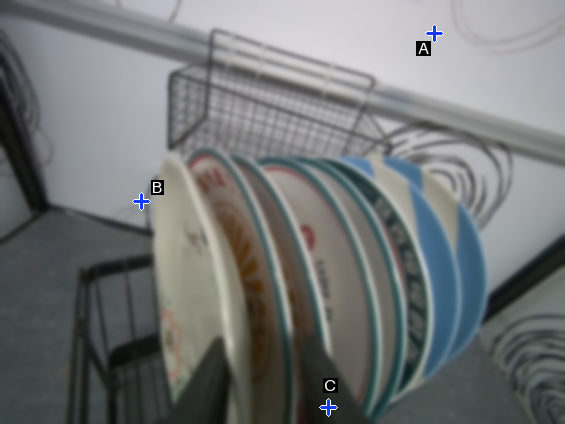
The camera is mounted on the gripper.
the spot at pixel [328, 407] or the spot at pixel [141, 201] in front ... The spot at pixel [328, 407].
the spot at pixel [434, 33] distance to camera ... 373 mm.
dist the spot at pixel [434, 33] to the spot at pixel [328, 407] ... 480 mm.
